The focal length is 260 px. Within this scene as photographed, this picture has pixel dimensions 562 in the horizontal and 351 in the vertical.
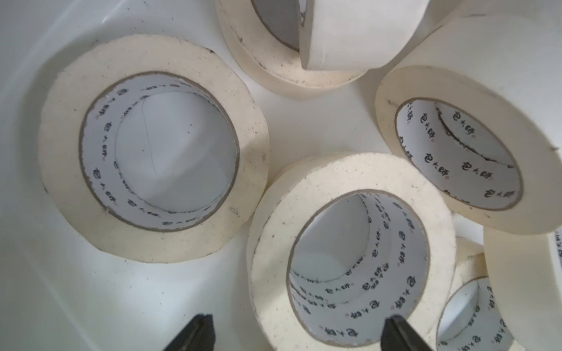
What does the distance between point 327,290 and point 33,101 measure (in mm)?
213

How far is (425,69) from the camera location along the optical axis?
0.118m

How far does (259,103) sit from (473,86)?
0.123 metres

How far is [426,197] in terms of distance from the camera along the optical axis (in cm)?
12.7

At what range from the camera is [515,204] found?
0.401 feet

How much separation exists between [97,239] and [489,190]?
22.7 cm

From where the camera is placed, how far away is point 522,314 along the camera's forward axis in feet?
0.509

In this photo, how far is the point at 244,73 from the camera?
177mm

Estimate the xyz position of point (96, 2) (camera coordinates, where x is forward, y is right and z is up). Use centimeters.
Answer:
(15.2, -9.9, 8.8)

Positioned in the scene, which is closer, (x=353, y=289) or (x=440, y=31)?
(x=440, y=31)

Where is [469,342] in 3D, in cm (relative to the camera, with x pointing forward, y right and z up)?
(21.6, 17.2, -14.3)

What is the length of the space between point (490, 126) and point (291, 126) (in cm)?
11.5

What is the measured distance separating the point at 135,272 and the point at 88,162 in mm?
74

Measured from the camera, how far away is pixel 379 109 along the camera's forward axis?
174 millimetres

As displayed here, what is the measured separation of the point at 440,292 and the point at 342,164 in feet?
0.295

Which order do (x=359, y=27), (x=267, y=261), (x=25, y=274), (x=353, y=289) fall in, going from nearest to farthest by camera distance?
1. (x=359, y=27)
2. (x=267, y=261)
3. (x=25, y=274)
4. (x=353, y=289)

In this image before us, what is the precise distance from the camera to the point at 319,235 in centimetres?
19.5

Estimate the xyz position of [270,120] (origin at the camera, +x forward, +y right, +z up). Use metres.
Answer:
(0.182, -0.006, 0.036)

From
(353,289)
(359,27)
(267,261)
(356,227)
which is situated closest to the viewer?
(359,27)

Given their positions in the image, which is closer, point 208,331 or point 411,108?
point 208,331

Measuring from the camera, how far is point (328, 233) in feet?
0.644

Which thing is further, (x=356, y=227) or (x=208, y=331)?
(x=356, y=227)

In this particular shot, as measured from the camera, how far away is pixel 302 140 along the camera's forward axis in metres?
0.186
